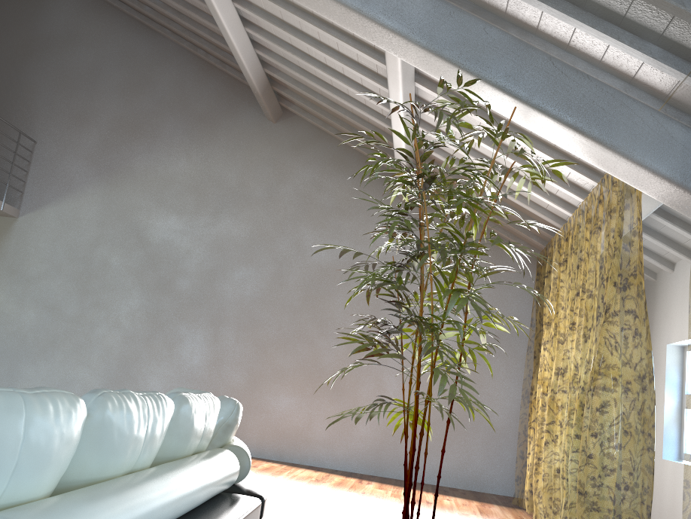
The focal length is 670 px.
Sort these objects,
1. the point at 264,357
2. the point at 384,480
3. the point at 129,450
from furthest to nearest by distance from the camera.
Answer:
the point at 264,357, the point at 384,480, the point at 129,450

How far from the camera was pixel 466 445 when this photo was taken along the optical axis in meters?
7.45

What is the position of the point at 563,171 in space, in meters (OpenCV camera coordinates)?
(1.75, -0.71, 5.38)

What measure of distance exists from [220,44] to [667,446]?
239 inches

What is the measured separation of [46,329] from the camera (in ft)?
27.1

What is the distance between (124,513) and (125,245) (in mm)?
7652

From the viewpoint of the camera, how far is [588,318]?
18.9m

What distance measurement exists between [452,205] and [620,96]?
1016 millimetres

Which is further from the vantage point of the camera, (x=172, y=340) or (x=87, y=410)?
(x=172, y=340)

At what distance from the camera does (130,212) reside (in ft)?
27.8

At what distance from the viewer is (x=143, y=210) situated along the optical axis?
8.45 metres

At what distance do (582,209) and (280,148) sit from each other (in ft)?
26.3

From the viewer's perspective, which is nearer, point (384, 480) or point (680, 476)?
point (680, 476)

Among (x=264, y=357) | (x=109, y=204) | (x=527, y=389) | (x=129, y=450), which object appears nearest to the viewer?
(x=129, y=450)

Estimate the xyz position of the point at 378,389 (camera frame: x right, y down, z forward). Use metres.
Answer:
(0.38, 1.50, 7.68)

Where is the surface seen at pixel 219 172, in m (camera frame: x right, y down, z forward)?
(-1.60, -1.10, 8.45)

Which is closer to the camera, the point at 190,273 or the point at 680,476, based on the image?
the point at 680,476

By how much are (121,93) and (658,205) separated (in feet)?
22.9

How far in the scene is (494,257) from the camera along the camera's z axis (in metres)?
7.86

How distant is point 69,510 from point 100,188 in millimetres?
8180

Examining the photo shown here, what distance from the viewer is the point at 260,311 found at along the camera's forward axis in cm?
802

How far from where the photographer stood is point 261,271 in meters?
8.12

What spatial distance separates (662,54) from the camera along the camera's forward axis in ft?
11.2
